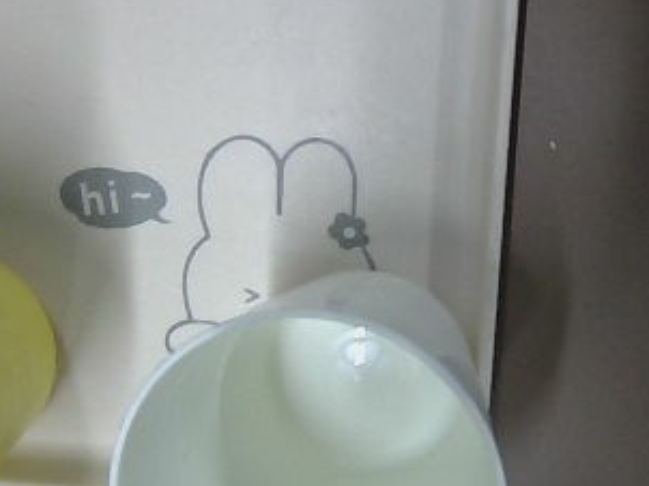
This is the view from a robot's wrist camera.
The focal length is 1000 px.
1. Nearer to camera: pixel (435,362), or pixel (488,119)?
Pixel (435,362), it seems.
2. how far is it pixel (592,5) to pixel (400,250)
Estimated: 8.0 centimeters.
3. For this image, determine the depth of pixel (218,222).
Roughly 27.2 centimeters from the viewpoint.
